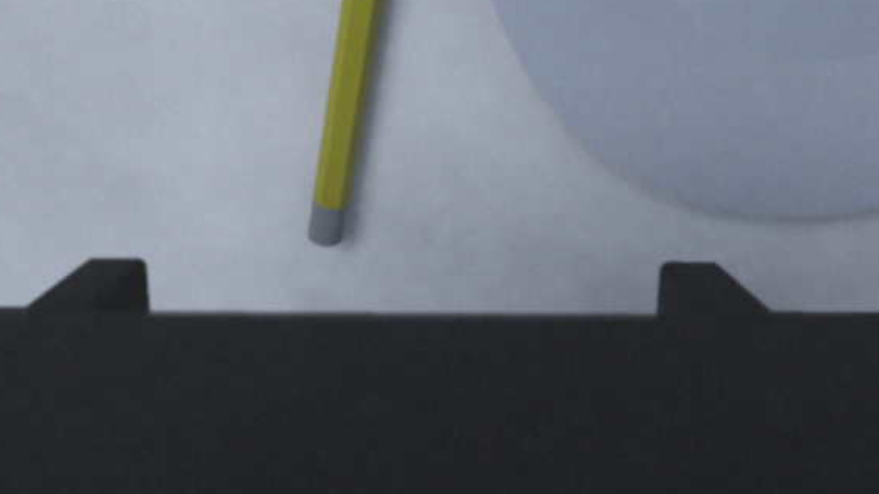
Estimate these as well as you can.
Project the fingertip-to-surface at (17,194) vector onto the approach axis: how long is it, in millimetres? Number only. 67
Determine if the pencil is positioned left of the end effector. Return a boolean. true
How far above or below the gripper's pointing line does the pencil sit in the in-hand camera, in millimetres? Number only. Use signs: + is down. -54
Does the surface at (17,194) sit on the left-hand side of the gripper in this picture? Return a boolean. true
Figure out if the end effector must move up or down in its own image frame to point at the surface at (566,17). up
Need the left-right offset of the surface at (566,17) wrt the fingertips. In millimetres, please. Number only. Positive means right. 40
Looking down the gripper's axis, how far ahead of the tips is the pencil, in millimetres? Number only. 48
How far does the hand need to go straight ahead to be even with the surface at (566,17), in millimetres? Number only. 47
